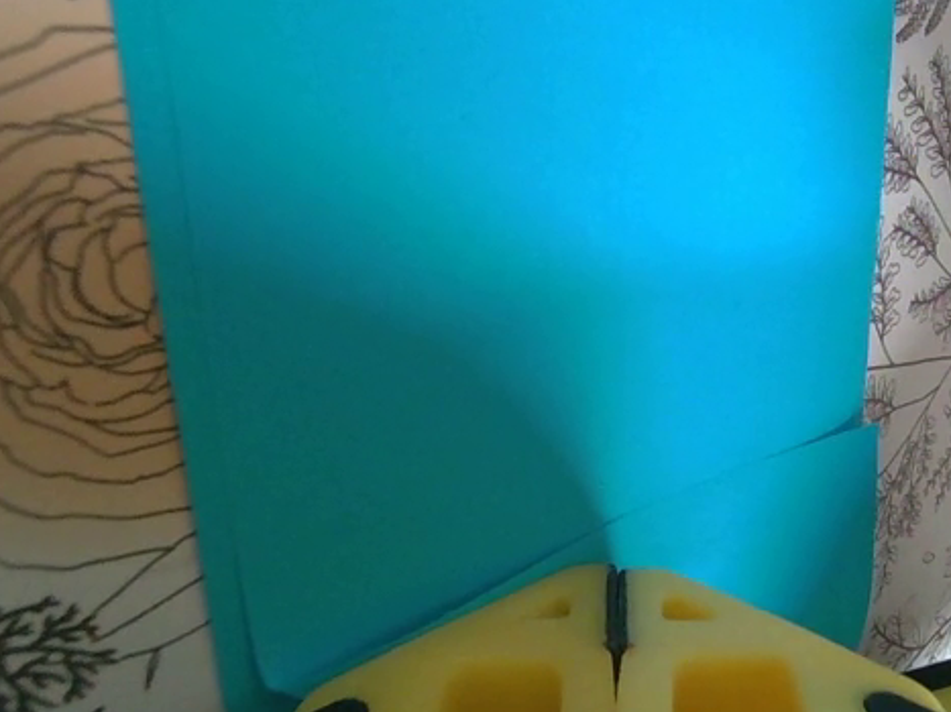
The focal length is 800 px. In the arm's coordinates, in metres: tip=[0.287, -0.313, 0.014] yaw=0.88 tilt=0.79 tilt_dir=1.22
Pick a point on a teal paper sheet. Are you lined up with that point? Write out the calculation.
Teal paper sheet: at (512, 112)
Spot straight below the gripper: (599, 600)
Offset right in the picture ≈ -0.012 m
Offset up in the picture ≈ 0.057 m
Picture right, in the arm's axes = (cos(yaw), sin(yaw)) = (cos(0.88), sin(0.88)) = (0.637, 0.771)
Picture up, in the arm's axes = (-sin(yaw), cos(yaw)) = (-0.771, 0.637)
Move = offset right × picture right + offset up × picture up = -0.012 × (0.637, 0.771) + 0.057 × (-0.771, 0.637) = (-0.052, 0.027) m
Target = tip + move = (0.287, -0.313) + (-0.052, 0.027) = (0.235, -0.286) m
Distance to move = √((-0.052)² + 0.027²) = 0.059 m
Lined up (within 0.02 m)? 0.059 ≥ 0.02, so no
